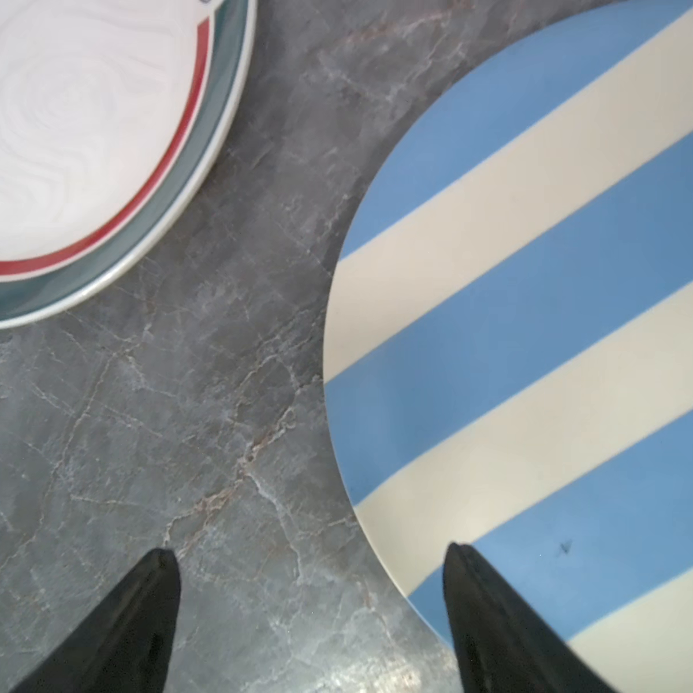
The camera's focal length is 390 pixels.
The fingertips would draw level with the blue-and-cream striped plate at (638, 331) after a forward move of 4.2 centimetres.
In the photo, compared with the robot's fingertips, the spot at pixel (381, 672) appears lower.
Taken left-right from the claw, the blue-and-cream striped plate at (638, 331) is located 9.9 centimetres right.
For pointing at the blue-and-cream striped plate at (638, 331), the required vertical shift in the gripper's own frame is up.
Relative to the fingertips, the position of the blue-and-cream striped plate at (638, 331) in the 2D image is higher.
